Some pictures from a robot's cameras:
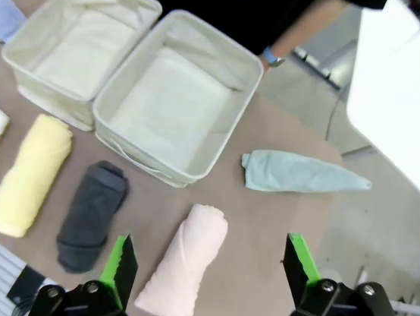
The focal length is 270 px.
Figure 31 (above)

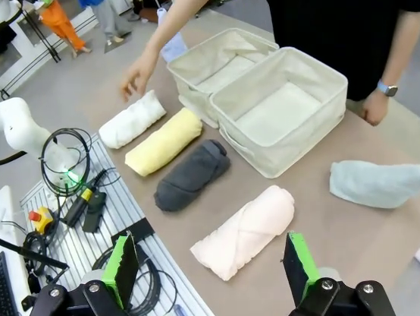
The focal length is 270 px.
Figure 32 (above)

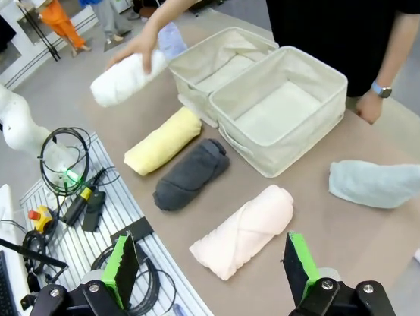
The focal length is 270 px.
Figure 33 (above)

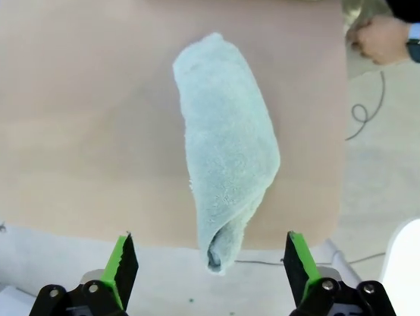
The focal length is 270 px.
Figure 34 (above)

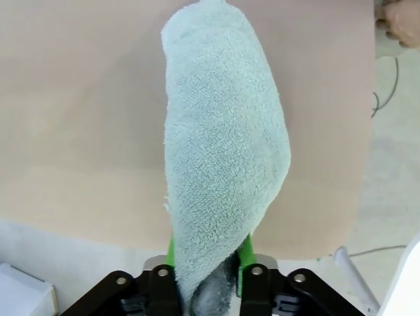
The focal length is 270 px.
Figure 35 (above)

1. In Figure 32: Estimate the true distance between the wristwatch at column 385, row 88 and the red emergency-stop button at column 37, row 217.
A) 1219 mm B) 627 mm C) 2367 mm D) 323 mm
A
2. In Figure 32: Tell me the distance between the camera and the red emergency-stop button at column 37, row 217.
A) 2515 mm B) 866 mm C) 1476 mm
B
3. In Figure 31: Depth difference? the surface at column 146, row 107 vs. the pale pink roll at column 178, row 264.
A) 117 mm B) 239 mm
A
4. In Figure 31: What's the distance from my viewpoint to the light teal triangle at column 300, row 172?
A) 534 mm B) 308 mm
A
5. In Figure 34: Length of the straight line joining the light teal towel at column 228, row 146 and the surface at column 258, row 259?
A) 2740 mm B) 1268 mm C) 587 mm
B
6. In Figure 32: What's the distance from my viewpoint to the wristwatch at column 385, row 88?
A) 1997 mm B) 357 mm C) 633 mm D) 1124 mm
C
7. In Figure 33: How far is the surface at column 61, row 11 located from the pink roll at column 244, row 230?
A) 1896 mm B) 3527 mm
B
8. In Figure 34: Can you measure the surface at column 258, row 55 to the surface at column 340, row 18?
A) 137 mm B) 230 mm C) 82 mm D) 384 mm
A
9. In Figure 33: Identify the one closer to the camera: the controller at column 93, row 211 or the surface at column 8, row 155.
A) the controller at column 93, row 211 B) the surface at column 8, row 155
A
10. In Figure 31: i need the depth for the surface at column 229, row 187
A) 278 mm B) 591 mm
B
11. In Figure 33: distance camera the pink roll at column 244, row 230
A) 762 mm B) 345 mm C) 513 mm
C
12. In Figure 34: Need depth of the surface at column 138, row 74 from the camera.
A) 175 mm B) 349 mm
B
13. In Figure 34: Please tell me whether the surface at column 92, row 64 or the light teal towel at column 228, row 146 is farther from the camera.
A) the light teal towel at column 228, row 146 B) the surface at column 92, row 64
B
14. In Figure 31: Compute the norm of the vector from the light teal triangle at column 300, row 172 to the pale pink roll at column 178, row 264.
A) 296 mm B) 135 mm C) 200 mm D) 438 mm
A
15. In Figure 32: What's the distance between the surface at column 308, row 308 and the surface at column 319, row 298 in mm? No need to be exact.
7 mm
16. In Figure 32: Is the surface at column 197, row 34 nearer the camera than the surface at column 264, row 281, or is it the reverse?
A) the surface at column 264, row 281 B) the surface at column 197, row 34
A
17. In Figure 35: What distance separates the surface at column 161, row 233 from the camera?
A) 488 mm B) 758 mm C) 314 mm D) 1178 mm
C
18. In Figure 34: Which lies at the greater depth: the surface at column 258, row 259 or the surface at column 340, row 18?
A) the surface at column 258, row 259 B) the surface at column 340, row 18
A
